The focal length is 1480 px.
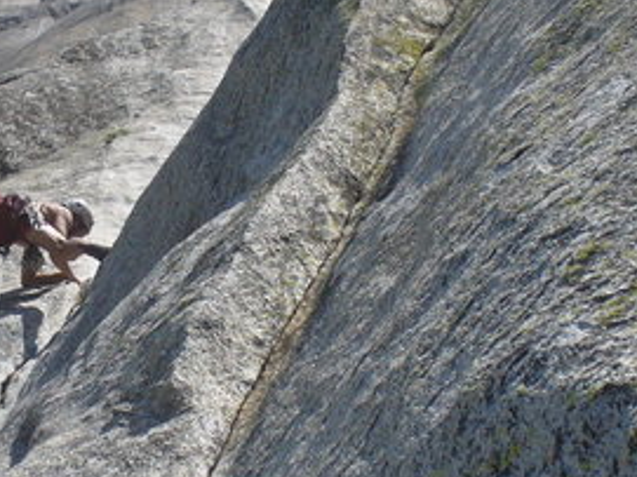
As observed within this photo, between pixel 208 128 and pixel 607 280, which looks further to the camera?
pixel 208 128

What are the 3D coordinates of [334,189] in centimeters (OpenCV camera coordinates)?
(9, -28, 860)

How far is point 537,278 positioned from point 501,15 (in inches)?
162

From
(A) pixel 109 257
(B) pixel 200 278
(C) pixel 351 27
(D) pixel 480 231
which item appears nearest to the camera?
(D) pixel 480 231

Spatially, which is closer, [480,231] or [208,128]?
[480,231]

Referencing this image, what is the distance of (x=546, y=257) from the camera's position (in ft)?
17.6

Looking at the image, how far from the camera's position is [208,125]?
11.7 meters

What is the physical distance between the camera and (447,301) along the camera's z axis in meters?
5.75

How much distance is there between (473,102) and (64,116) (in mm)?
10290

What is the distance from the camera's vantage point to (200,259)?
8647 millimetres

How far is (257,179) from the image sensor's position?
9.79 metres

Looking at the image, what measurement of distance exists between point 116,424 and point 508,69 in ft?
9.07

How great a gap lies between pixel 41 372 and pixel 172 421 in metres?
3.18

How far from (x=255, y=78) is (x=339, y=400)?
5702 millimetres

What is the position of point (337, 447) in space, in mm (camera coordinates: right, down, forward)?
(67, 791, 5677)

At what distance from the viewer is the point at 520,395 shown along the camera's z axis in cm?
468

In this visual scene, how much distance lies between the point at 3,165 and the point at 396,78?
7811mm

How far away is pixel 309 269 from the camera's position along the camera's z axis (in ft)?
26.7

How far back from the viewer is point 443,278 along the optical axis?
603cm

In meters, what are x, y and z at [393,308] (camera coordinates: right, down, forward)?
(0.31, 0.30, 6.35)

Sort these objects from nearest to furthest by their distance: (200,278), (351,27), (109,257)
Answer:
(200,278), (351,27), (109,257)

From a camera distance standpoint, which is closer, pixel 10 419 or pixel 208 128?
pixel 10 419

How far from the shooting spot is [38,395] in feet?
30.9
